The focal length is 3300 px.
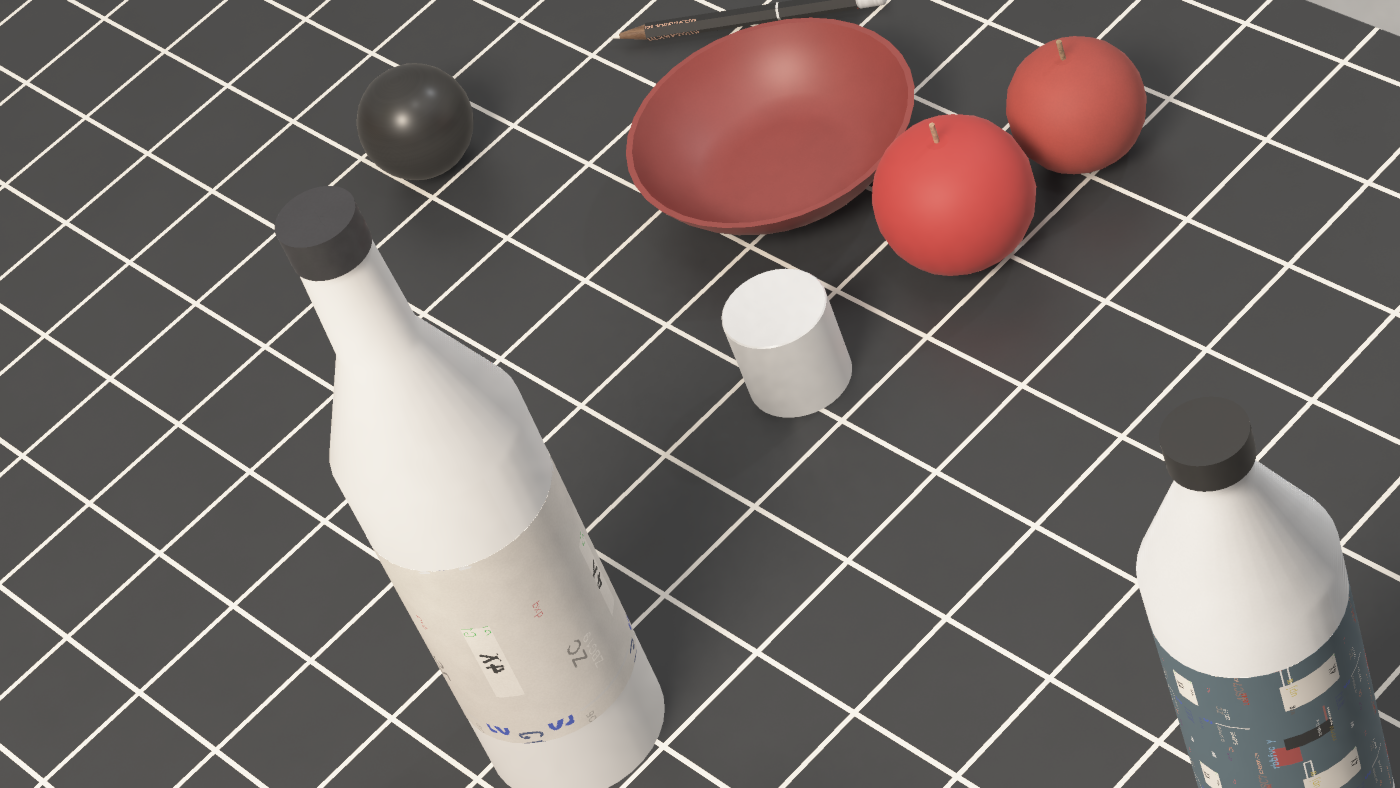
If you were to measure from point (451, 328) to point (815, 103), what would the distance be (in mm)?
203

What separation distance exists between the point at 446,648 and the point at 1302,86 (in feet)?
1.610

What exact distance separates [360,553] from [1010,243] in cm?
31.7

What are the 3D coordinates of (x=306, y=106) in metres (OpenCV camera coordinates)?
(-0.201, -0.147, 1.685)

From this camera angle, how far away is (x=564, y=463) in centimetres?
146.2

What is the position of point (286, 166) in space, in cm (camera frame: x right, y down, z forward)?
(-20.8, -11.4, 165.7)

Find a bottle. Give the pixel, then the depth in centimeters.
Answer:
(1255, 617), 109.9 centimeters

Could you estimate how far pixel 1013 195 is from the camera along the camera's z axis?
4.696 ft

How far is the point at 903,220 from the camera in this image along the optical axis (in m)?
1.435

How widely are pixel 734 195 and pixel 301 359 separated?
219mm

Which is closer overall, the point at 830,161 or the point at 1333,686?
the point at 1333,686

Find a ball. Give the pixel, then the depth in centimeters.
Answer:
(415, 121), 157.8 centimeters

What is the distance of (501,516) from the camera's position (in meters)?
1.220

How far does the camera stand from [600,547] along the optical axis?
4.667ft

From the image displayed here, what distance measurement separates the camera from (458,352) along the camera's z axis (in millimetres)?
1206

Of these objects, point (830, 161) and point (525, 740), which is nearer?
point (525, 740)

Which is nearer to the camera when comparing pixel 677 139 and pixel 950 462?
pixel 950 462

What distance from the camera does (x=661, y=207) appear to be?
1.506m

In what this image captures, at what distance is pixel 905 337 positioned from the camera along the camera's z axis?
145.5 cm
